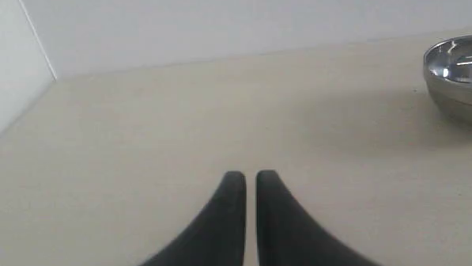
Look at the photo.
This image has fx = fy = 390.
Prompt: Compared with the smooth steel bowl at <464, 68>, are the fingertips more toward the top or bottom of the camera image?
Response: The fingertips are closer to the bottom edge than the smooth steel bowl at <464, 68>.

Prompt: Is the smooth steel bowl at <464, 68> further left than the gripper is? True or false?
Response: False

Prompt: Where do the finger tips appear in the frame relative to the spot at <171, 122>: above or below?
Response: In the frame, the finger tips are below the spot at <171, 122>.

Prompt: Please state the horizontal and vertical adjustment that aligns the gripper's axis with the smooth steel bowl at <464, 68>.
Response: It's 25.1cm right and 4.7cm down.

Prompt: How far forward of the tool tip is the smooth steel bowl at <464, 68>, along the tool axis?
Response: About 35.2cm along the axis.

